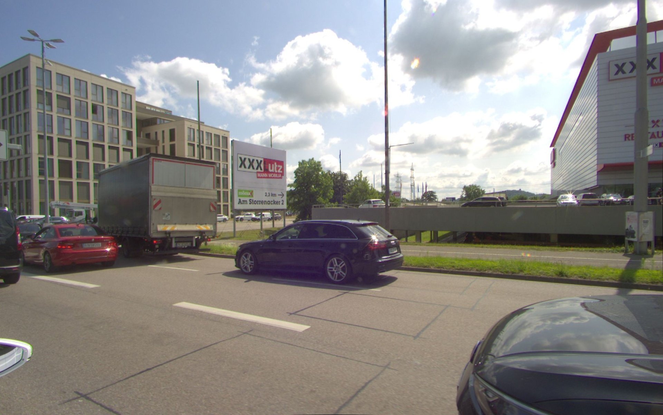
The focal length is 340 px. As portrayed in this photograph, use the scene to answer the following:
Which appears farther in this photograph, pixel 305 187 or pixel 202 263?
pixel 305 187

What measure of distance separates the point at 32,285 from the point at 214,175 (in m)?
6.90

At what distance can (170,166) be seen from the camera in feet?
40.7

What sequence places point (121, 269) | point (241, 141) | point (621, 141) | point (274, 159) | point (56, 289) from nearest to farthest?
point (56, 289) → point (121, 269) → point (241, 141) → point (274, 159) → point (621, 141)

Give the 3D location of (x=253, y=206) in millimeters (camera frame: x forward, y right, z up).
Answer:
(22828, -5301, 455)

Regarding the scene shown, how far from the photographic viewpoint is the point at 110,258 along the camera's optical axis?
35.7 feet

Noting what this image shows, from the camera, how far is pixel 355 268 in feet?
24.4

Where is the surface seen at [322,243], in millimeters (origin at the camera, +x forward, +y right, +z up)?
(8046, -226, -669)

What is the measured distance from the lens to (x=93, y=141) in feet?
204

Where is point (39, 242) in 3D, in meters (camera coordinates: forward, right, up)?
(10.83, -9.35, -0.87)

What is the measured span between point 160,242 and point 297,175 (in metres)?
25.1

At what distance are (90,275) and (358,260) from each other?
24.7 ft

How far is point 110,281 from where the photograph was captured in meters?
8.39

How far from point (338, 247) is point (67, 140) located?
70182 millimetres

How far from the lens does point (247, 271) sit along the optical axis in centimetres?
935

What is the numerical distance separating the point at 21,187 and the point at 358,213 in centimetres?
6317

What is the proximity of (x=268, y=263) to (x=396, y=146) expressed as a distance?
8755 millimetres

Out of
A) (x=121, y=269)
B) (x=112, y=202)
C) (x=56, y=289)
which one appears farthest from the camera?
(x=112, y=202)

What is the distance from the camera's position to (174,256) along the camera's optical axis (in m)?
14.2

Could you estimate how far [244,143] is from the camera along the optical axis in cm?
2210

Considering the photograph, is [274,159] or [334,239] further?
[274,159]

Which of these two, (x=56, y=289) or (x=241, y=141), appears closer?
(x=56, y=289)

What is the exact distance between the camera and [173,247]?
42.4 feet
